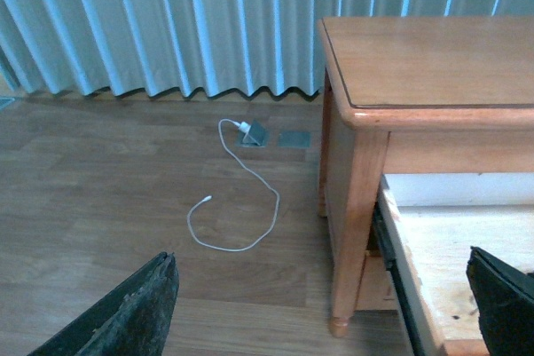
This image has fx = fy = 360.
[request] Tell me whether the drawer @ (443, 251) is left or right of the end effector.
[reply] Right for the drawer @ (443, 251).
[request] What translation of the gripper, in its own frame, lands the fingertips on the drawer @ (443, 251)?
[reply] You'd move 21.0 cm to the right, 24.0 cm down and 30.1 cm forward.
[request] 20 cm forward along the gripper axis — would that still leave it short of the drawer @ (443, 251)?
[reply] Yes.
